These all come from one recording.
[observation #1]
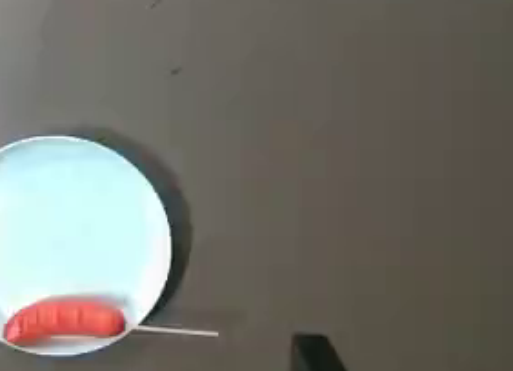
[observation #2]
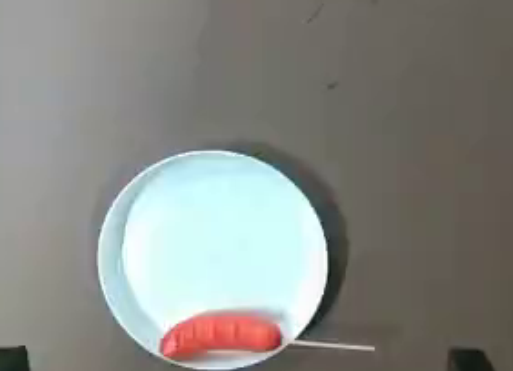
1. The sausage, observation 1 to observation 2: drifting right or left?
right
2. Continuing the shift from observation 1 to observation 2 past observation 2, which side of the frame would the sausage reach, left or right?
right
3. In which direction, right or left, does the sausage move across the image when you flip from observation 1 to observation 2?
right
